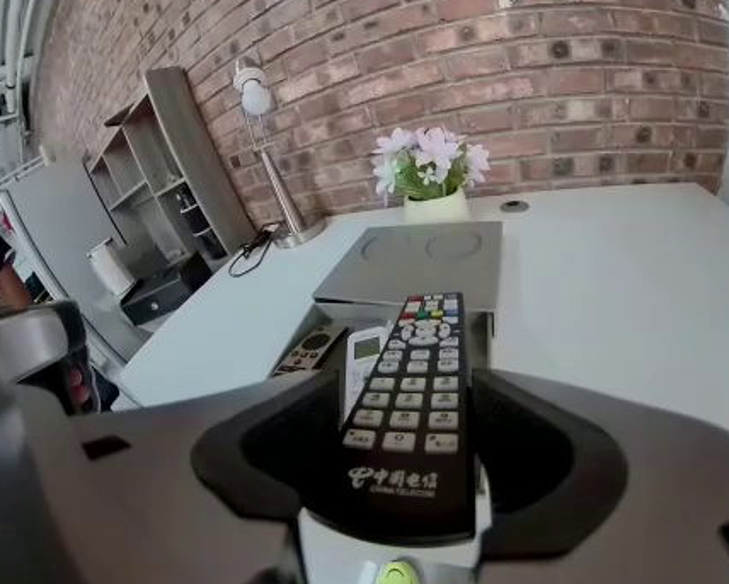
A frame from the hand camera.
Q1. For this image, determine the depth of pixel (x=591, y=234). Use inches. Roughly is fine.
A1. about 12 inches

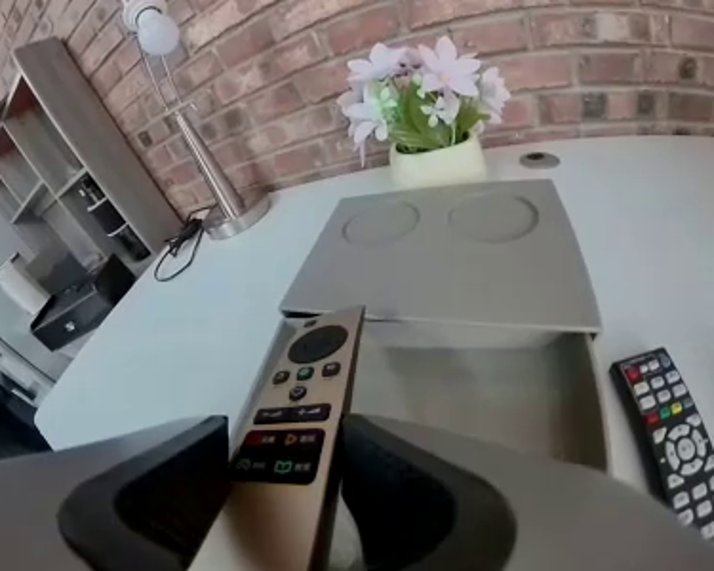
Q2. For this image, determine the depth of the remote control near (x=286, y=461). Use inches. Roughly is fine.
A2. about 4 inches

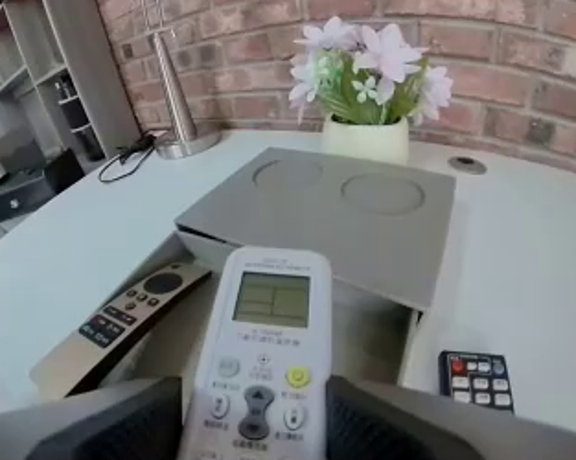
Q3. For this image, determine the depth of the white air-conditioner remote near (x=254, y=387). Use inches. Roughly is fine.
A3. about 4 inches

